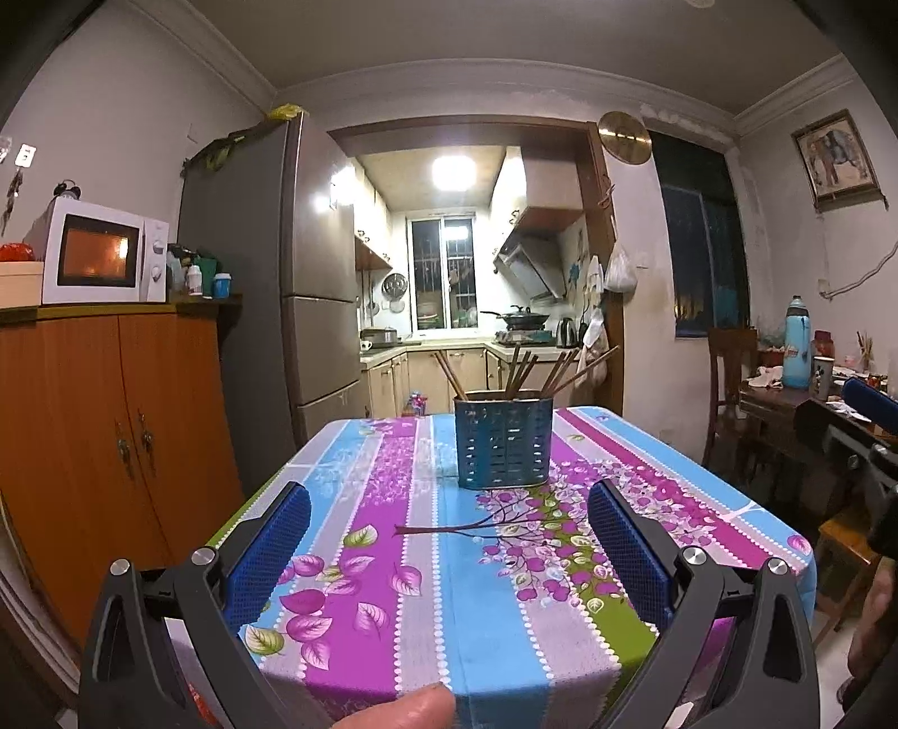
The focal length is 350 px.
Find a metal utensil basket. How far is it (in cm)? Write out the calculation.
Position in the image: (503, 439)
Edges: (456, 440), (550, 440)
Apparent size = 550 − 456 = 94 px
Physical size ≈ 14.3 cm
Depth = focal length × physical size / apparent size = 350 × 14.3 / 94 = 53.2 cm
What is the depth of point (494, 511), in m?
0.448
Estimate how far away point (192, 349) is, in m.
0.796
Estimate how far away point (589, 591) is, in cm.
27.3
